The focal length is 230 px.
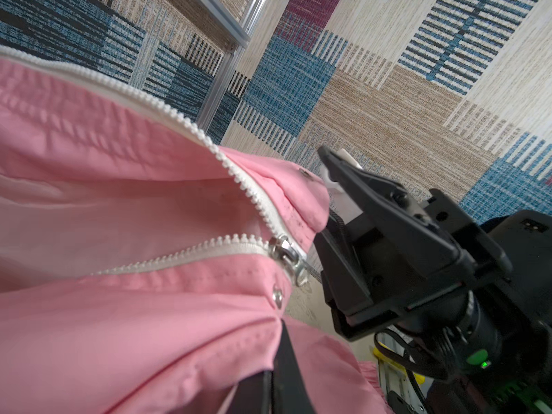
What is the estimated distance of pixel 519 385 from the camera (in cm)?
17.3

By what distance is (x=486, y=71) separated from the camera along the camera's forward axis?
0.478 metres

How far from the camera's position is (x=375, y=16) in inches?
21.34

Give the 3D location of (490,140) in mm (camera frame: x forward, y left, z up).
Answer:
(488, -447, 129)

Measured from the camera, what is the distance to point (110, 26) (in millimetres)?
432

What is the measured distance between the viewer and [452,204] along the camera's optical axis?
148 mm

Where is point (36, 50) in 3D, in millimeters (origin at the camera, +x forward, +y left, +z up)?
(371, 401, 246)

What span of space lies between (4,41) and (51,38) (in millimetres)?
61

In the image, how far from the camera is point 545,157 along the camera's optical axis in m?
0.462

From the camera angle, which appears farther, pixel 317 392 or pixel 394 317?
pixel 317 392

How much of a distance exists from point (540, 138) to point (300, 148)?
1.599ft

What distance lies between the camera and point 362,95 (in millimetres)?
570

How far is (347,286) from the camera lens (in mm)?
135

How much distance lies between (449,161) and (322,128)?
297 mm

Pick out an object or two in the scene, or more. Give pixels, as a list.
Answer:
- metal slider [286,255]
- snap [278,296]

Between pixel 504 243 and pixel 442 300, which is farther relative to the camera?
pixel 504 243

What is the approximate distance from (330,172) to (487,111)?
1.892ft

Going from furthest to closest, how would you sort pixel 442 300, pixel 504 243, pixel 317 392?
pixel 317 392 > pixel 504 243 > pixel 442 300
